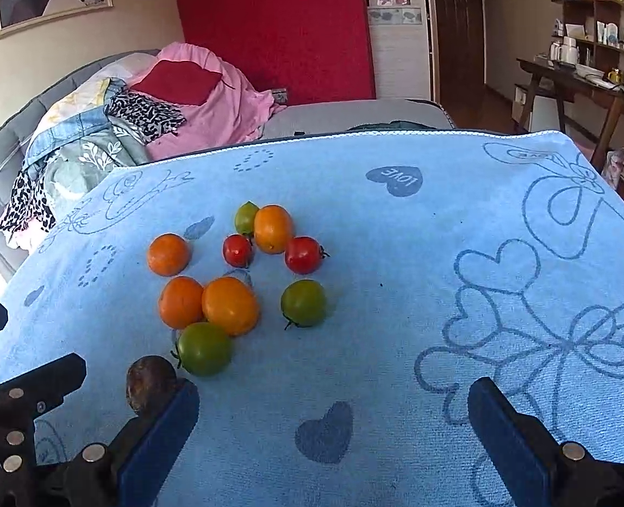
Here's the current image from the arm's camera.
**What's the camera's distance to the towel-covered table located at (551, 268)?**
I'd say 21.4 cm.

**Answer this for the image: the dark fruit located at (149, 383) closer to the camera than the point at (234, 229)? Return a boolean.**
true

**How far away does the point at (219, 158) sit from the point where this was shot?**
I'd estimate 49.4 cm.

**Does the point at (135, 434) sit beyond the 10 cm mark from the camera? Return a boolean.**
false

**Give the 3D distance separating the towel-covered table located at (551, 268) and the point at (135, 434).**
Looks like 27.9 cm.

